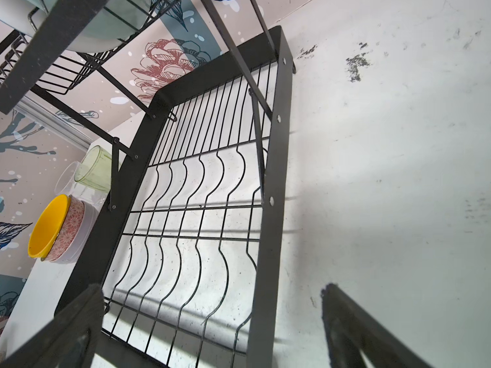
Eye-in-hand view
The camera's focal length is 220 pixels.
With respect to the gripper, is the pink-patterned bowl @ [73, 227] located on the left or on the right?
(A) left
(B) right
(A) left
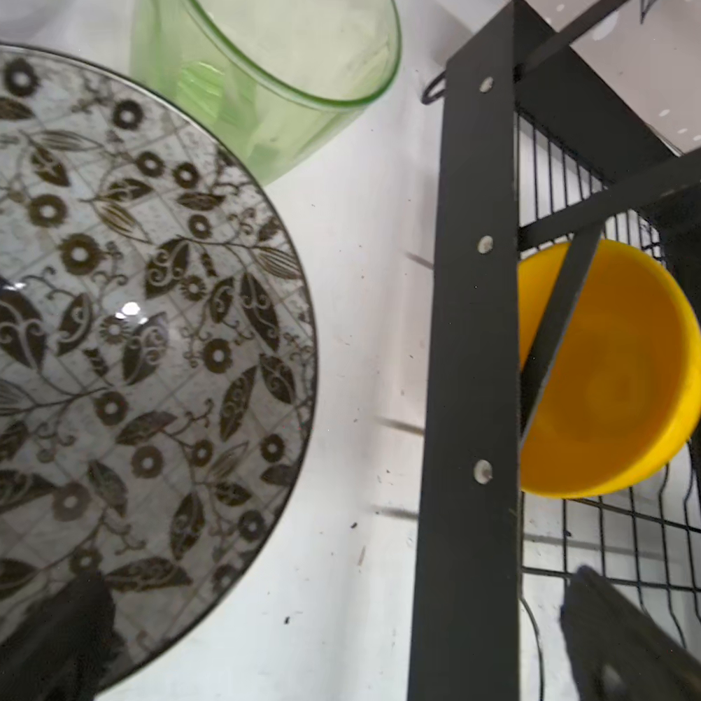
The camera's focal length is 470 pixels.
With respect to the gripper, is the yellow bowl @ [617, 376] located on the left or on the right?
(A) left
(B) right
(B) right
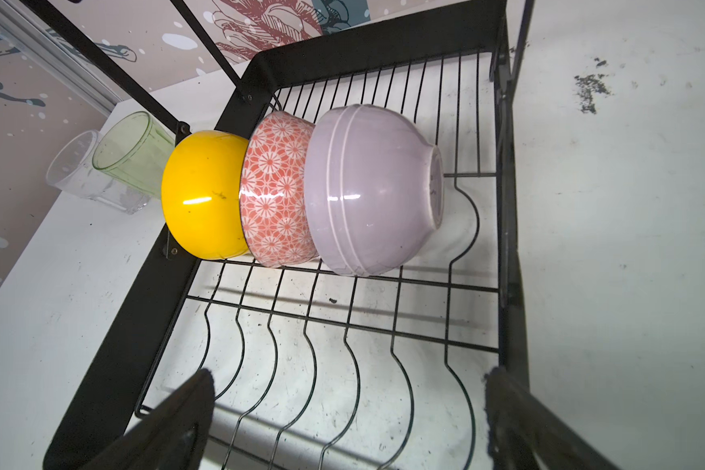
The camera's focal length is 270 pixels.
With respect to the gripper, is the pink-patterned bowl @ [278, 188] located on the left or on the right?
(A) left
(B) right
(A) left
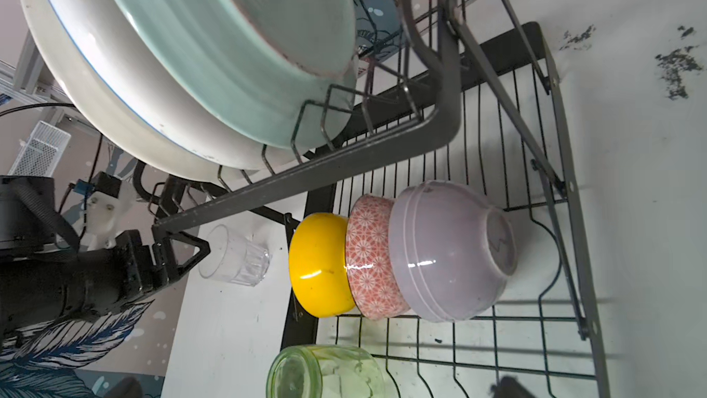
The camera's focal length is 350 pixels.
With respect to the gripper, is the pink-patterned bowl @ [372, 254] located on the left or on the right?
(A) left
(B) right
(B) right
